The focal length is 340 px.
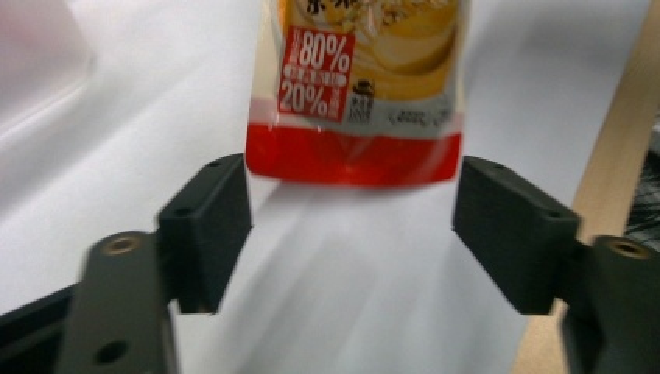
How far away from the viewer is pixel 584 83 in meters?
0.186

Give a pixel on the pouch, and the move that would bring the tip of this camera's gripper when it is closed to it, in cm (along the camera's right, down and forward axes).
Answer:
(358,86), offset (0.1, -4.0, 1.5)

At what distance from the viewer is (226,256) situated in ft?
0.283

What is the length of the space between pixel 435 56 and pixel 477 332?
0.102m

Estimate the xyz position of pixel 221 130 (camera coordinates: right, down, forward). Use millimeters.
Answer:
(-51, -27, 158)

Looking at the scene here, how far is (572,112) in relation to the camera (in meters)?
0.175

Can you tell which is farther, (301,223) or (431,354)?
(301,223)

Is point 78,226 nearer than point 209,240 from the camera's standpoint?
No

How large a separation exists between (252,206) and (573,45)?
209 mm

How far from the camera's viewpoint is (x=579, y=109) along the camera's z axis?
17.6 cm

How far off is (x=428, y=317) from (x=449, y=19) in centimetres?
10.9

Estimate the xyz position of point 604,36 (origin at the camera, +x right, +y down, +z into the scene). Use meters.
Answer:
(0.168, -0.092, 0.206)

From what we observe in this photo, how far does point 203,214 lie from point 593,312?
0.258 ft

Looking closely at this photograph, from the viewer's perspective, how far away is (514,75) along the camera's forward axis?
0.611 feet

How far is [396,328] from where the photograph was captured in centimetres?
12.0

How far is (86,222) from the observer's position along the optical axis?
0.133 meters

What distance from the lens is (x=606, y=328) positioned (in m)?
0.055

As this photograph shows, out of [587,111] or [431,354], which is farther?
[587,111]
